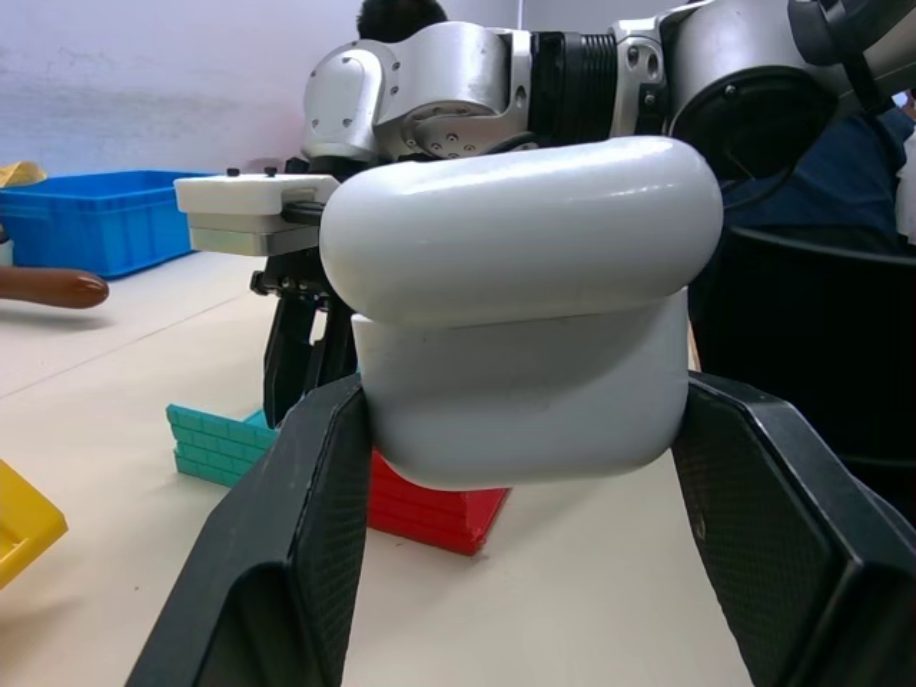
the white case located at column 524, row 307_width: 4.9 centimeters.
viewer distance to the white case located at column 524, row 307: 7.6 centimeters.
